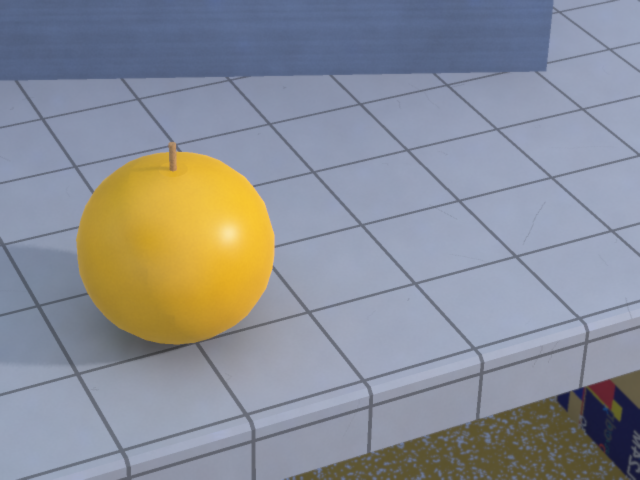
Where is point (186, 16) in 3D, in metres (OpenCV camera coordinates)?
(-0.060, -0.100, 0.744)

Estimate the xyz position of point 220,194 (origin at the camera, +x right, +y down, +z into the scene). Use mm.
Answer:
(-34, -15, 564)

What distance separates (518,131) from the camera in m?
0.725

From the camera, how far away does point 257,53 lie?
757mm

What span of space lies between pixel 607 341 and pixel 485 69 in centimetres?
19.6

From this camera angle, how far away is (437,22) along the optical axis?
75.4 cm

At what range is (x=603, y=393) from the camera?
1.665 metres

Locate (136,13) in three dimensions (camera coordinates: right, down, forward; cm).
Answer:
(-8.2, -10.1, 74.1)

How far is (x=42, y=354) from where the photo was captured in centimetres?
58.6

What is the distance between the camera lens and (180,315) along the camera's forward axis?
0.561m

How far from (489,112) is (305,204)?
113mm

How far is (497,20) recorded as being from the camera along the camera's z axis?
756 millimetres

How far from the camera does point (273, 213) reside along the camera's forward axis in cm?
66.6

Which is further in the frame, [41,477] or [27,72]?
[27,72]

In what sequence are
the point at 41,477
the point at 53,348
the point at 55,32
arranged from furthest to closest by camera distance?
the point at 55,32 > the point at 53,348 > the point at 41,477

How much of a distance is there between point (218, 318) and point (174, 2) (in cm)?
21.9

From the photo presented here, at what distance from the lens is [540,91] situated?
756 mm

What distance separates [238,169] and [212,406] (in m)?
0.156

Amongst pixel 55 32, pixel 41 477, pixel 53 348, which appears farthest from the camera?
pixel 55 32

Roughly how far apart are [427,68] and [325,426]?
0.810 feet

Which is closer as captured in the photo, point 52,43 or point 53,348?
point 53,348

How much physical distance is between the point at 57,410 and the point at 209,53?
0.244 m
